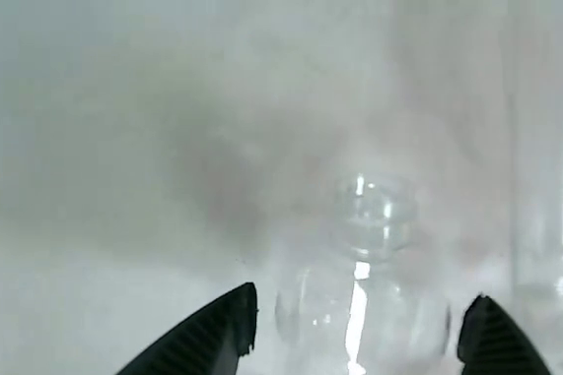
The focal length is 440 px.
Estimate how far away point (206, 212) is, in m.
0.123
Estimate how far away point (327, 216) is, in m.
0.122
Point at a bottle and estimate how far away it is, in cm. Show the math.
Position in the image: (362, 316)
Edge pixels: (277, 322), (449, 322)
Size in pixels = 449 - 277 = 172 px
True size ≈ 5.3 cm
Distance from the camera = focal length · true size / size in pixels = 440 · 5.3 / 172 = 13.6 cm
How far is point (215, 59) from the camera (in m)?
0.104
